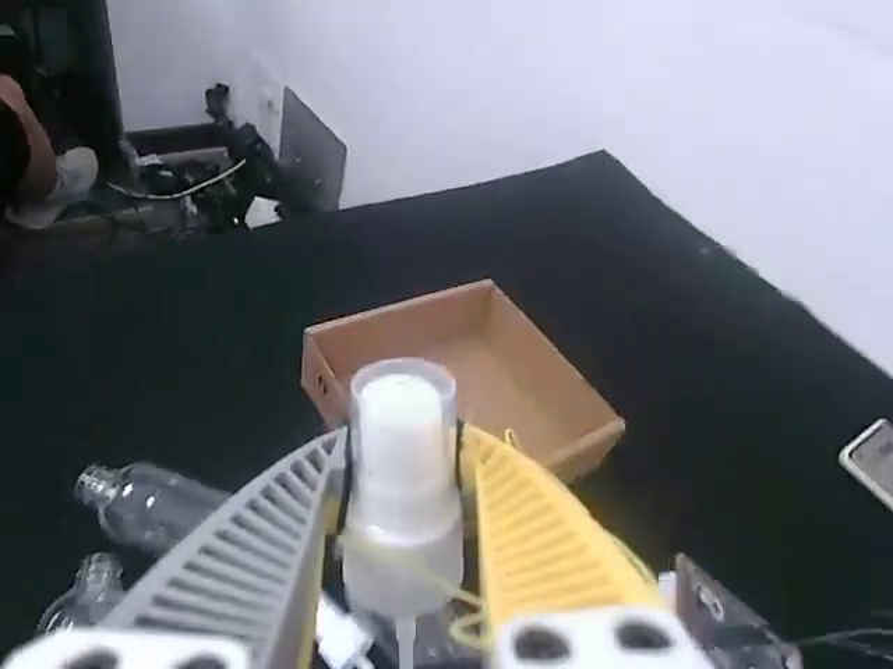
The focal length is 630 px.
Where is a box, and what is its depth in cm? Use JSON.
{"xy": [396, 317], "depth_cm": 47.7}
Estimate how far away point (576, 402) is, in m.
0.46
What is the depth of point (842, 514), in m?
0.47
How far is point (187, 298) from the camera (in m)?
0.50
